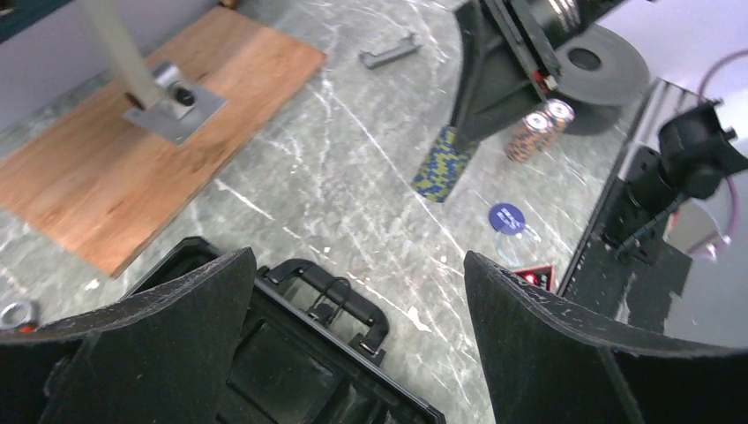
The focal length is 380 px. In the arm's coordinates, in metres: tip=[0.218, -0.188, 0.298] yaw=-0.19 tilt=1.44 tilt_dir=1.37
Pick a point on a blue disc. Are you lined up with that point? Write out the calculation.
Blue disc: at (504, 215)
Where the gripper would land, going straight down: (345, 370)
Error right in the image ≈ 0.202 m
Error up in the image ≈ 0.201 m
Image right, in the arm's axes = (cos(yaw), sin(yaw)) = (cos(-0.19), sin(-0.19)) = (0.982, -0.189)
Image up, in the arm's axes = (-sin(yaw), cos(yaw)) = (0.189, 0.982)
Move = error right × image right + error up × image up = 0.202 × (0.982, -0.189) + 0.201 × (0.189, 0.982) = (0.236, 0.159) m
Goal = tip + move = (0.218, -0.188) + (0.236, 0.159) = (0.454, -0.029) m
Length of the move = √(0.236² + 0.159²) = 0.285 m
Lined up (within 0.02 m)? 0.285 ≥ 0.02, so no
